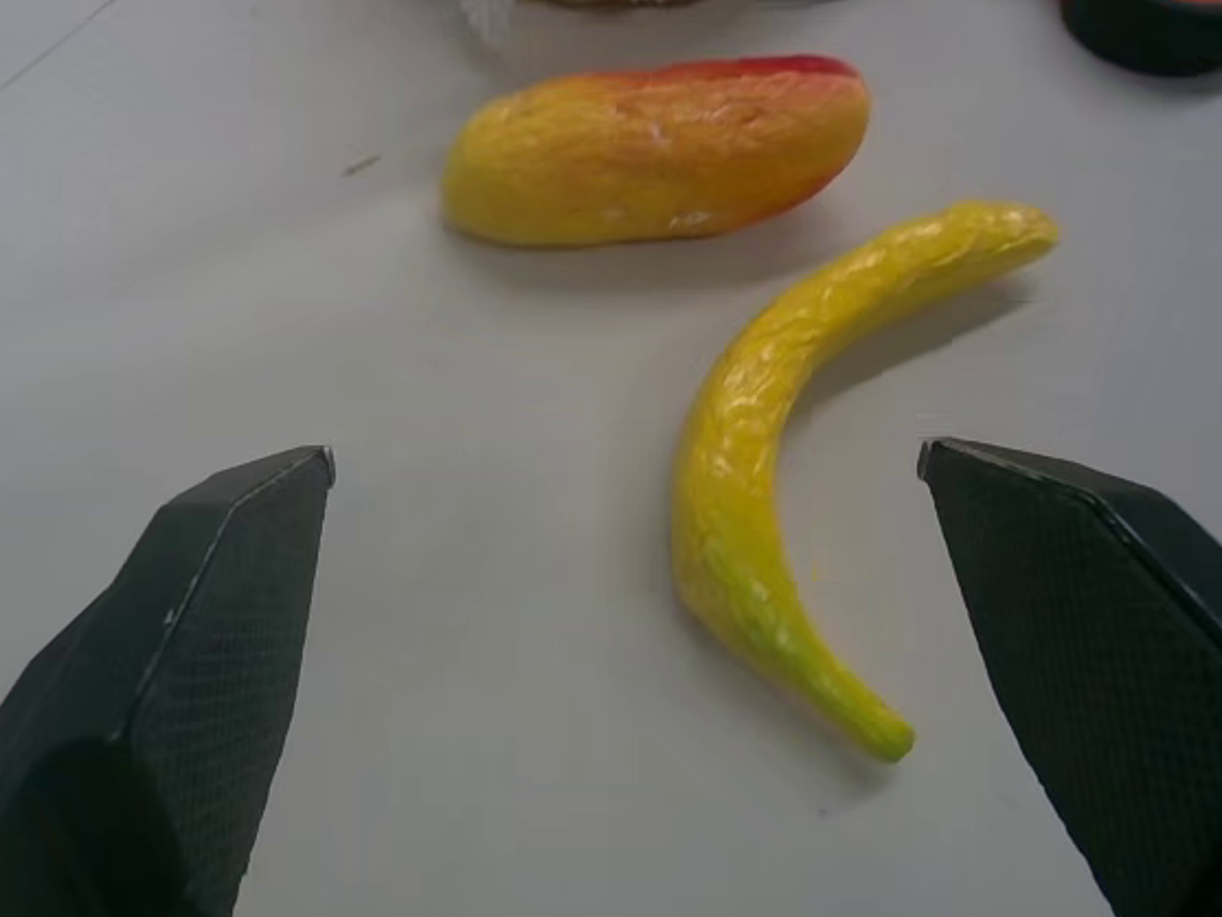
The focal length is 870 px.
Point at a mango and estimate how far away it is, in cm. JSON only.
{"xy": [694, 148], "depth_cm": 20.7}
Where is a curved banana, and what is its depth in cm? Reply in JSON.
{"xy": [729, 547], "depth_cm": 17.7}
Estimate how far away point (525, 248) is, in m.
0.246
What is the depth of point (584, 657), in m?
0.188
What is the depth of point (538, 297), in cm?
23.9
